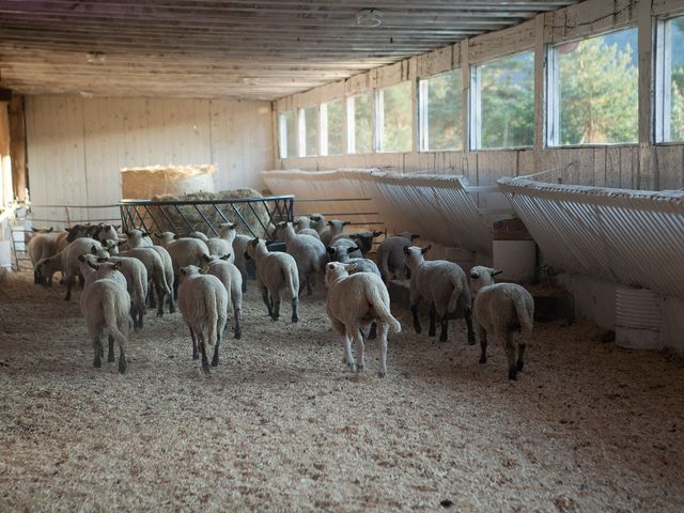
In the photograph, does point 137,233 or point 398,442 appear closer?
point 398,442

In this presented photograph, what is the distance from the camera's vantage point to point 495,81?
33.3 feet

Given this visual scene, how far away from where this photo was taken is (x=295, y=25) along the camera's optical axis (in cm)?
923

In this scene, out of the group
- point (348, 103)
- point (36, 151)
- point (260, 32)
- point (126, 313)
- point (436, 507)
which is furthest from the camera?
point (36, 151)

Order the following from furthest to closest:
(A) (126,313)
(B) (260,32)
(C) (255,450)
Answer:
(B) (260,32)
(A) (126,313)
(C) (255,450)

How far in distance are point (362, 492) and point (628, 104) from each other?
4.81 m

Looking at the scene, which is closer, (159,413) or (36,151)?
(159,413)

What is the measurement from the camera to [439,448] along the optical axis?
4.71 meters

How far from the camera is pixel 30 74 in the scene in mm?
14227

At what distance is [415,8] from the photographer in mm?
8281

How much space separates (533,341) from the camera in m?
7.27

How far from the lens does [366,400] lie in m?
5.70

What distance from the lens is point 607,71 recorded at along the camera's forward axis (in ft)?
25.2

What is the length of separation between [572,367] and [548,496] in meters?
2.57

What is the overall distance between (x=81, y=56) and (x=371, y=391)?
776cm

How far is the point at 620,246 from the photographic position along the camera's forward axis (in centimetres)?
659

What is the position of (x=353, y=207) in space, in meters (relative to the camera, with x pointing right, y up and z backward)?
(0.20, 0.86, -14.77)

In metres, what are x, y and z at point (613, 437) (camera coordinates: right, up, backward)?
(1.57, -1.05, -4.82)

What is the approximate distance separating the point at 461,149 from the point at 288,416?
6.51 meters

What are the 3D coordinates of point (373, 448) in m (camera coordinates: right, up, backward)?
(0.18, -1.08, -4.73)

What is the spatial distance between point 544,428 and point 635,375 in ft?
4.68

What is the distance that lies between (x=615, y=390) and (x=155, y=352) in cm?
386
